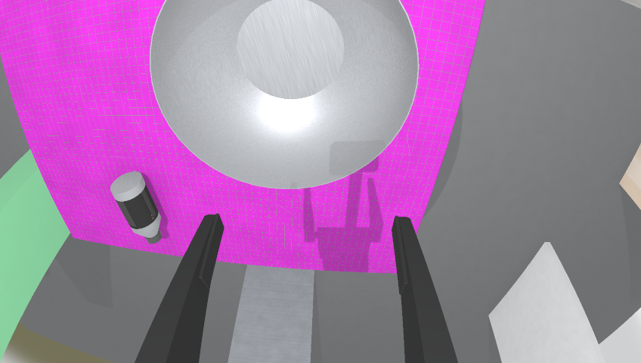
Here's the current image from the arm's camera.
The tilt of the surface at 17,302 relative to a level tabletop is 90 deg.
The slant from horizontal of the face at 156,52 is 87 deg.
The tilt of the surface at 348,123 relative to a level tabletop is 52 deg.
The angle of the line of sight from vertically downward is 38 deg.
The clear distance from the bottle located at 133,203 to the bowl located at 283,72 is 0.176 metres.
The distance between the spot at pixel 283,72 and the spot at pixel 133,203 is 0.296 metres.
